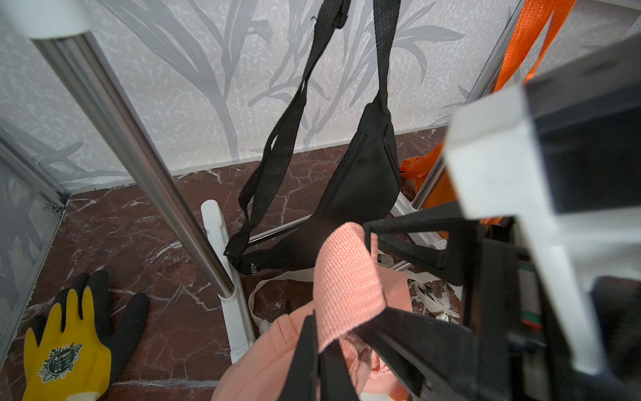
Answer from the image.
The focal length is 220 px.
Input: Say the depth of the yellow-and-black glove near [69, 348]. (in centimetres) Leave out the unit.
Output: 29.9
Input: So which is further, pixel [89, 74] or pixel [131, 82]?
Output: pixel [131, 82]
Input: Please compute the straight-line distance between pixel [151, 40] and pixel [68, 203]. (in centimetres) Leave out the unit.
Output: 38.8
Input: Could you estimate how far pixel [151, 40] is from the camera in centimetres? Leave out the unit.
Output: 40.0
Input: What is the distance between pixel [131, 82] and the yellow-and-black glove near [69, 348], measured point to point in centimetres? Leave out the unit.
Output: 41.8
